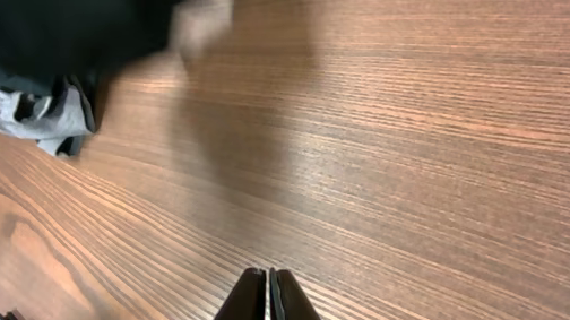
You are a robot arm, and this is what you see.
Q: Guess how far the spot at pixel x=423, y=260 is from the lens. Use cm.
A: From the lens, the spot at pixel x=423, y=260 is about 24.4cm away.
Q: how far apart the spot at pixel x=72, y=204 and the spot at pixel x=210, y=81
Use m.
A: distance from the spot at pixel x=72, y=204 to the spot at pixel x=210, y=81 is roughly 0.266m
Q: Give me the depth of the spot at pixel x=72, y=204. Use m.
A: From the viewpoint of this photo, the spot at pixel x=72, y=204 is 0.473m away.
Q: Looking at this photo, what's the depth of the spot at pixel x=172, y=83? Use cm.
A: Measured from the camera, the spot at pixel x=172, y=83 is 40.6cm away.
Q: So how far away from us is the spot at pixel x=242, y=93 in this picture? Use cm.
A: The range from the camera to the spot at pixel x=242, y=93 is 34.9cm.
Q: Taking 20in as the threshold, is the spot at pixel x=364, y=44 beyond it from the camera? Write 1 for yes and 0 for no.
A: 0
